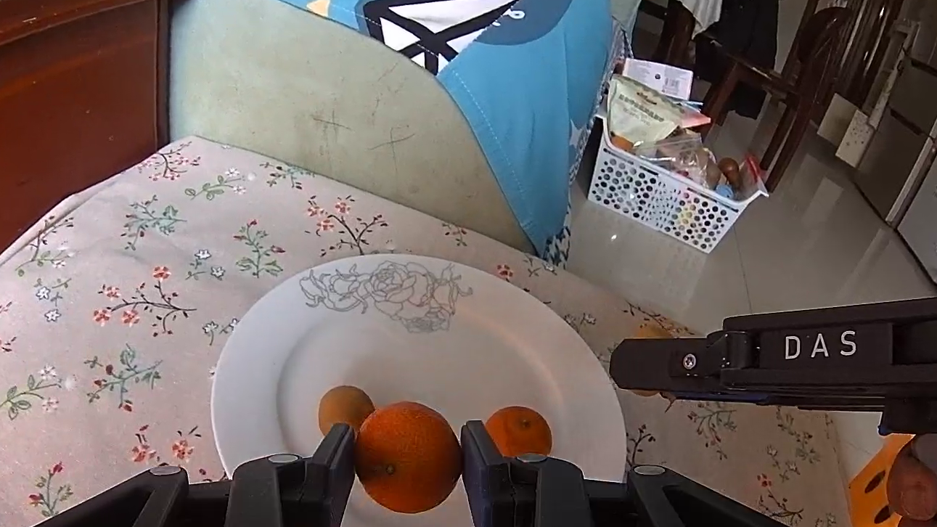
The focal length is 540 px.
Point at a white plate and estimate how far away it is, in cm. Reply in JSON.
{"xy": [441, 335], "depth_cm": 30.2}
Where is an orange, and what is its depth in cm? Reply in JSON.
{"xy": [405, 446], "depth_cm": 13.4}
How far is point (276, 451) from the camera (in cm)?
22.5
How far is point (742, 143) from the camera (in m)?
2.115
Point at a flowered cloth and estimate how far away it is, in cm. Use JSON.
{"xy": [62, 378], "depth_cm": 23.5}
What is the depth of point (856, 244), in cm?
178.2
